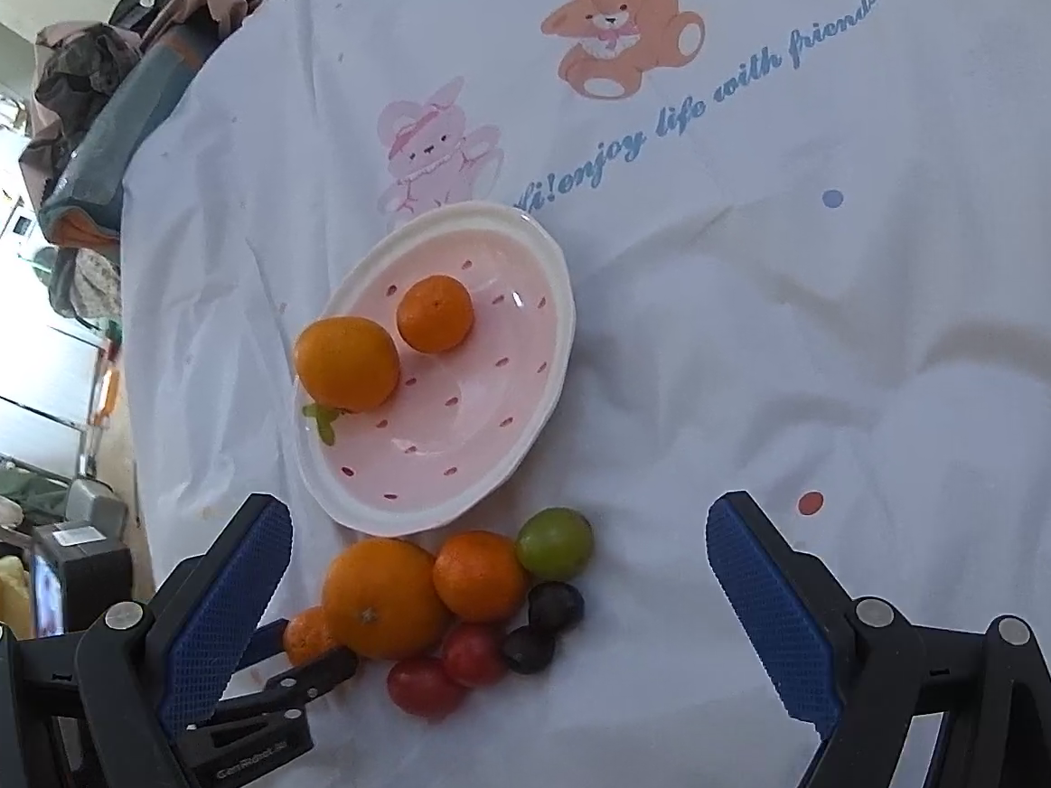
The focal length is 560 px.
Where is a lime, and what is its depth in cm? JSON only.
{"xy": [553, 542], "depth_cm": 22.0}
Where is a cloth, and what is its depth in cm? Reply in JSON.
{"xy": [899, 232], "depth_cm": 18.9}
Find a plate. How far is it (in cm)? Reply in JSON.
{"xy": [412, 464], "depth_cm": 30.4}
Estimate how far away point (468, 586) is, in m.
0.22
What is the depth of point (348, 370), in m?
0.30
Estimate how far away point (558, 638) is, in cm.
21.5
